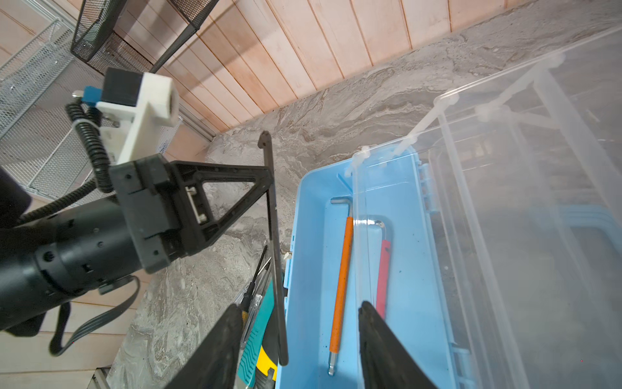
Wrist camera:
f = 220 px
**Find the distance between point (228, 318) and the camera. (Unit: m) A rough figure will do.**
0.08 metres

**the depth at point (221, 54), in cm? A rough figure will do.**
56 centimetres

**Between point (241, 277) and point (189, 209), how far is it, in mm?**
293 millimetres

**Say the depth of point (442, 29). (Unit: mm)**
396 millimetres

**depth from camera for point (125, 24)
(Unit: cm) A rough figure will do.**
56 centimetres

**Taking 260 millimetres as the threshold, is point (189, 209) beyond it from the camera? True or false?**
false

